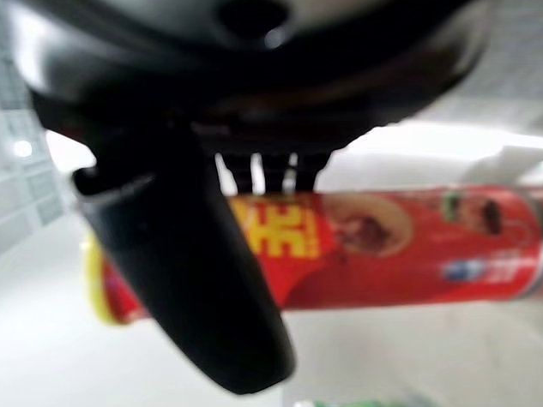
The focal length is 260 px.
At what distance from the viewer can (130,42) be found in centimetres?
4.2

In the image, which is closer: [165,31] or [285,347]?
[165,31]

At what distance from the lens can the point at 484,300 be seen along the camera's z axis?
0.13 metres

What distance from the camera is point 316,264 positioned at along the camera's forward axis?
4.33 inches

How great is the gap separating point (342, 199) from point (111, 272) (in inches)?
4.08

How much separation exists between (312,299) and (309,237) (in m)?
0.03

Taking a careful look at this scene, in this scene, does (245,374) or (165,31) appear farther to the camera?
(245,374)

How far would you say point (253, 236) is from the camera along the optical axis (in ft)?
0.39

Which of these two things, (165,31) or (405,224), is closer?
(165,31)

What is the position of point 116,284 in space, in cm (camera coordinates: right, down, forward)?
(-5.7, 3.0, 9.4)

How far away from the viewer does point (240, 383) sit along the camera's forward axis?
0.221 ft

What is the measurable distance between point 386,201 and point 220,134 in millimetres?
93

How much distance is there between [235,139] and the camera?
7.0 cm

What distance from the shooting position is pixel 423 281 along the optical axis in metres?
0.12

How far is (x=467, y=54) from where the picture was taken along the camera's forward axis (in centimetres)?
5.2

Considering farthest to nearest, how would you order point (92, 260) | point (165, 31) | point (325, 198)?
1. point (325, 198)
2. point (92, 260)
3. point (165, 31)

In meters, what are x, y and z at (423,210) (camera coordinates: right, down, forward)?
(0.072, 0.003, 0.124)

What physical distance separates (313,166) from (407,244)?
56 millimetres

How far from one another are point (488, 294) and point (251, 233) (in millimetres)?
118

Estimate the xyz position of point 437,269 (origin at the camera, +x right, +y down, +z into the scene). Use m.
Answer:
(0.075, 0.030, 0.117)

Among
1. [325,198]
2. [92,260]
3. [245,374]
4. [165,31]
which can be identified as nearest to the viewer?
[165,31]

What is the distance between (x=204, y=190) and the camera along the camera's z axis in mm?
54

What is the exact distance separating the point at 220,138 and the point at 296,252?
0.209ft
